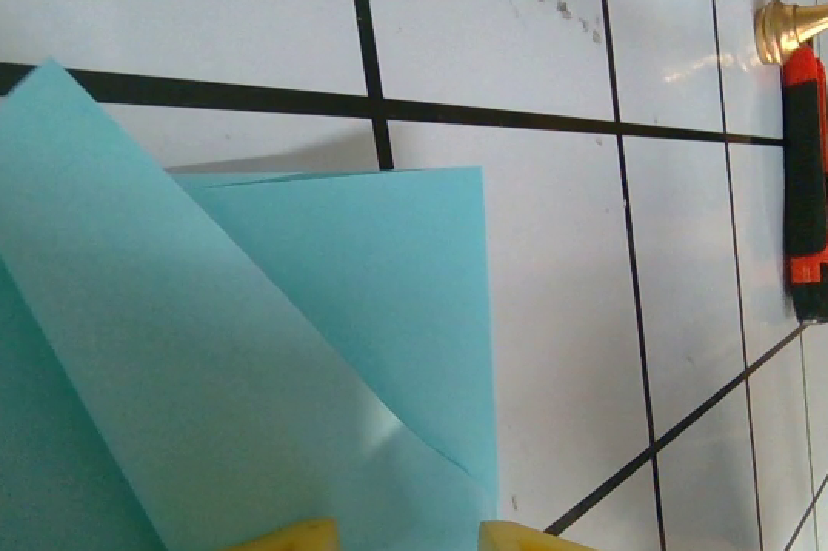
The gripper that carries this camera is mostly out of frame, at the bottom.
> The gripper tips — how far from the blue paper at (242, 431)? Roughly is fine.
3 cm from the fingertips.
